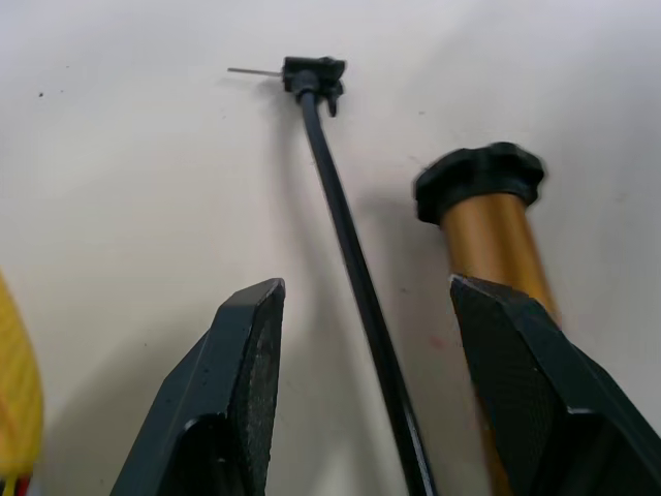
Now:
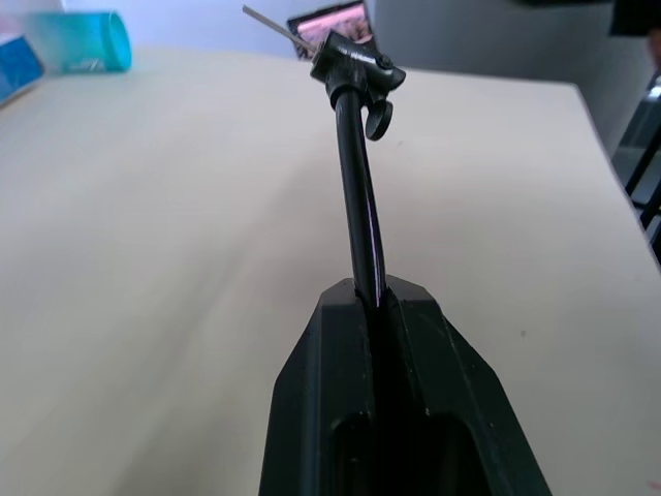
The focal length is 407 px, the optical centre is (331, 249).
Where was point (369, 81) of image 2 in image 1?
on the gripper
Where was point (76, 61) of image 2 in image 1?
out of view
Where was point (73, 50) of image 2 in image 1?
out of view
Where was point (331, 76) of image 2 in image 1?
on the gripper
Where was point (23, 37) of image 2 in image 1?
out of view
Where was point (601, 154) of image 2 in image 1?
out of view
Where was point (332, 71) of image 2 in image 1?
on the gripper
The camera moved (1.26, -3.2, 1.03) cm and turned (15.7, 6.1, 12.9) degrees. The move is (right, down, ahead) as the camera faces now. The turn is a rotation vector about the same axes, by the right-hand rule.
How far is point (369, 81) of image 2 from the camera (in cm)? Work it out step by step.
Match in image 1: it moves with the camera, so can't triangulate
Estimated depth ≈ 12.3 cm
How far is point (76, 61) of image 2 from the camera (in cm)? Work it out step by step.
Match in image 1: out of view, so can't triangulate
Estimated depth ≈ 45.4 cm
